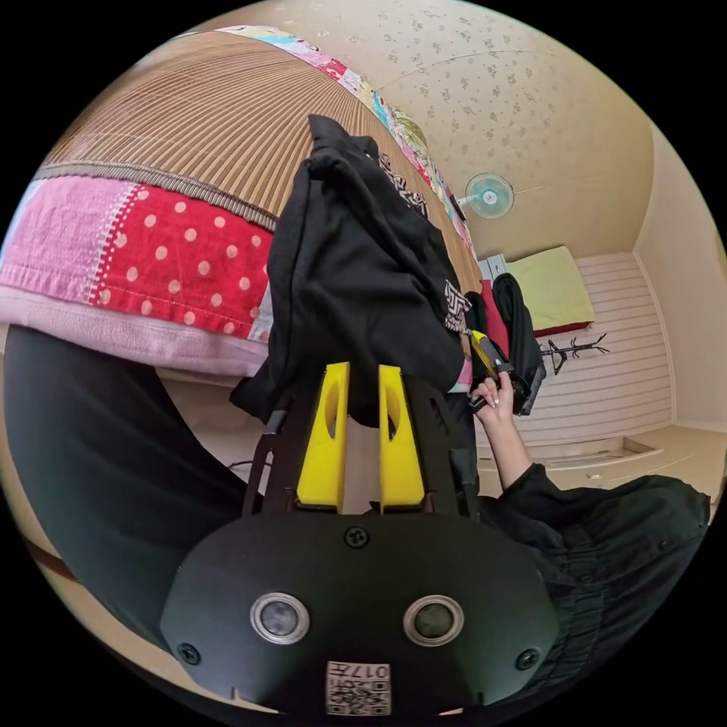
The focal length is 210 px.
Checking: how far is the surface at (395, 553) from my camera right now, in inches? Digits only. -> 1.7
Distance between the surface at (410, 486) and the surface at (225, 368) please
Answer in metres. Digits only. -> 0.214
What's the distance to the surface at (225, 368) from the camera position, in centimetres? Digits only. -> 19.7
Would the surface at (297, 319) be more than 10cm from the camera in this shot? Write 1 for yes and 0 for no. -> 1
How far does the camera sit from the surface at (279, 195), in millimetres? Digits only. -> 172
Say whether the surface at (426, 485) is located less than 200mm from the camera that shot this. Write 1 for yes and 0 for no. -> 1
